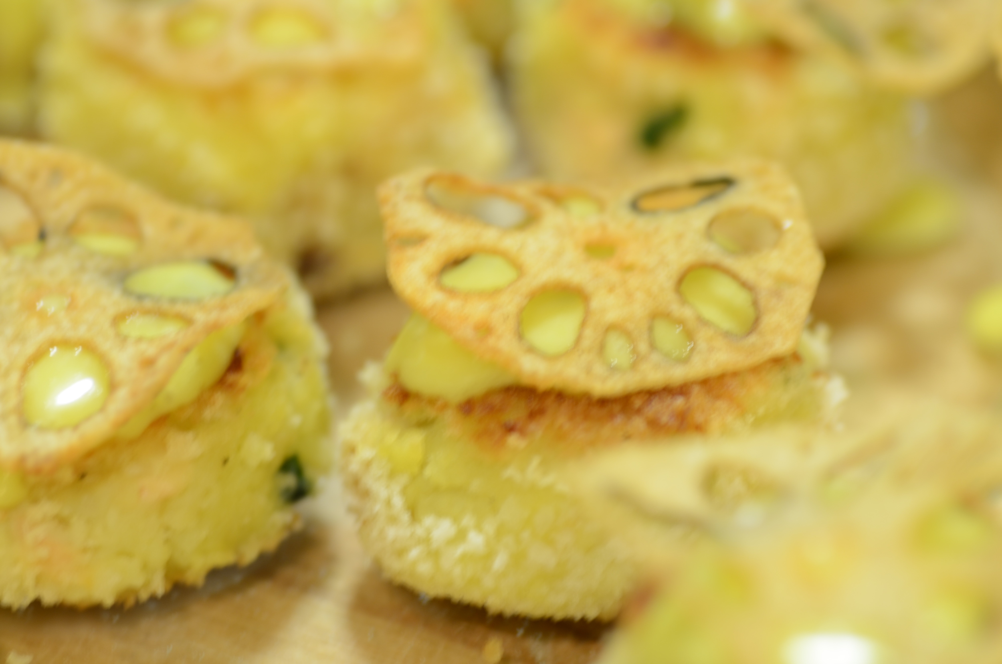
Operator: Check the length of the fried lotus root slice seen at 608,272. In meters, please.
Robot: ~0.044 meters
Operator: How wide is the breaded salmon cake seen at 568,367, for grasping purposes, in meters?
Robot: ~0.047 meters
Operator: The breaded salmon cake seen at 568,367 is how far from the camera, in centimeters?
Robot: ~15.8 centimeters
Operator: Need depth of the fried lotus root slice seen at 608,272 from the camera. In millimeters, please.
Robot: ~166 millimeters
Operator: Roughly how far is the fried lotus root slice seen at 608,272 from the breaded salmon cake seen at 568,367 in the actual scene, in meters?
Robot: ~0.014 meters
